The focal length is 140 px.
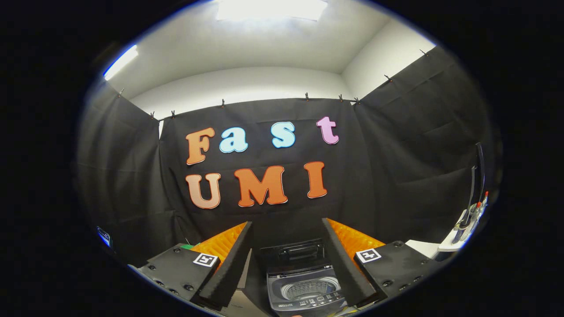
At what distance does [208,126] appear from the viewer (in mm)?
1191

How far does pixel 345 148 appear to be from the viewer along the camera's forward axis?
125.8 cm

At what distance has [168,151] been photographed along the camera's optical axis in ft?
3.526

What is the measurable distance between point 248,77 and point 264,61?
576 millimetres

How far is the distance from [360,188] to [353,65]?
285.3 centimetres

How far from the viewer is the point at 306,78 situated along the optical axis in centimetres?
232.9

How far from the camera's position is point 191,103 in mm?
1854

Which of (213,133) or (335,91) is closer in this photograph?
(213,133)

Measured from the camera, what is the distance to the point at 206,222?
1051mm

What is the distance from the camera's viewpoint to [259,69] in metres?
2.202

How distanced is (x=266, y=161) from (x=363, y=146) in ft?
3.157

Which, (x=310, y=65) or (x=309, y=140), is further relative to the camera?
(x=310, y=65)

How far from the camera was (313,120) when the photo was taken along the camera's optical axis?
4.254ft

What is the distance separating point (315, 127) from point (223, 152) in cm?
86.2

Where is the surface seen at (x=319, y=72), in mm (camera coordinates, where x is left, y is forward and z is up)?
(-721, 2432, 2273)

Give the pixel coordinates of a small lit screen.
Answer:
(104,237)

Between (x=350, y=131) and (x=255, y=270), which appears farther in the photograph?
(x=350, y=131)

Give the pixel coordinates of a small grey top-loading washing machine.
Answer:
(303,288)

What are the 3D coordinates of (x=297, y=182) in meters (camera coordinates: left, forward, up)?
(-0.092, 1.146, -0.164)
